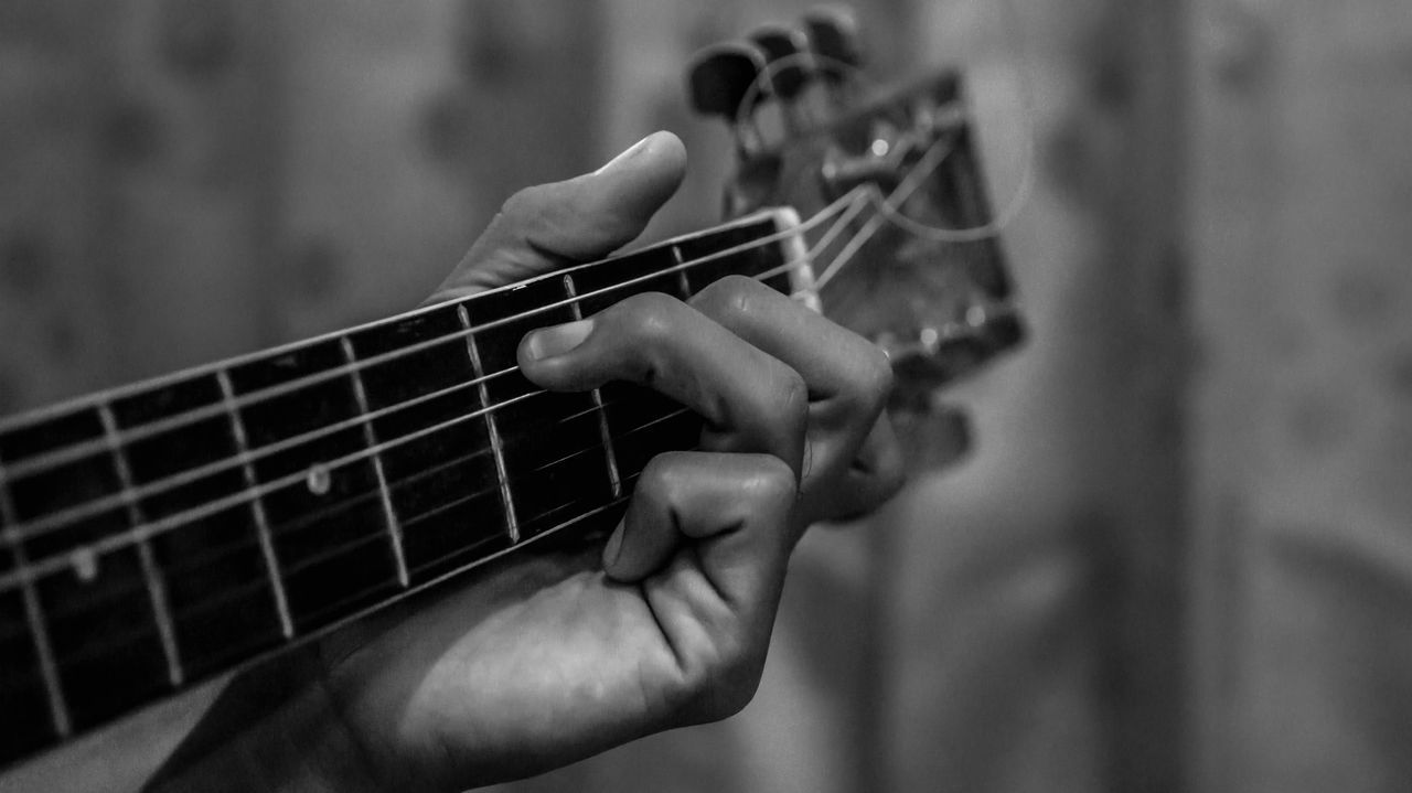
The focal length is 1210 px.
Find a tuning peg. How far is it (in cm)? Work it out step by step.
Pixel: (729, 87)
Endpoints: (715, 45), (750, 151)
Size in the image = √((750 − 715)² + (151 − 45)²) = 112 px
True size ≈ 2.7 cm
Depth = focal length × true size / size in the image = 1210 × 2.7 / 112 = 29.2 cm
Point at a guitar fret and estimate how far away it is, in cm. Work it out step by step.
Pixel: (142, 548)
Endpoints: (104, 400), (180, 683)
Size in the image = √((180 − 104)² + (683 − 400)²) = 293 px
True size ≈ 4.8 cm
Depth = focal length × true size / size in the image = 1210 × 4.8 / 293 = 19.8 cm
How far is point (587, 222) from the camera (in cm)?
25.0
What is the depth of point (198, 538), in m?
0.202
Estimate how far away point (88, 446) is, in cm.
19.5
